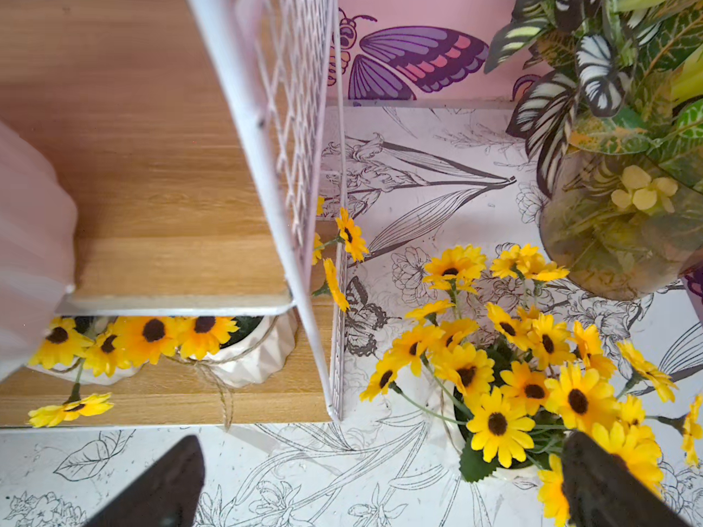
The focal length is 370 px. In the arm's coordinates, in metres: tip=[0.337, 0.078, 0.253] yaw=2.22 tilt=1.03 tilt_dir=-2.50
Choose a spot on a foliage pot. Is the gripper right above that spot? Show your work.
Foliage pot: at (620, 233)
Where the gripper would land: (380, 484)
Gap right in the picture ~ 0.212 m
Gap up in the picture ~ 0.180 m
Picture right, in the arm's axes = (cos(yaw), sin(yaw)) = (cos(2.22), sin(2.22)) = (-0.605, 0.797)
Picture up, in the arm's axes = (-sin(yaw), cos(yaw)) = (-0.797, -0.605)
Move = gap right * picture right + gap up * picture up = 0.212 * (-0.605, 0.797) + 0.180 * (-0.797, -0.605) = (-0.272, 0.060) m
Goal = tip + move = (0.337, 0.078) + (-0.272, 0.060) = (0.065, 0.138) m
Length of the move = sqrt((-0.272)**2 + 0.060**2) = 0.279 m
Lined up (within 0.02 m)? 0.279 >= 0.02, so no
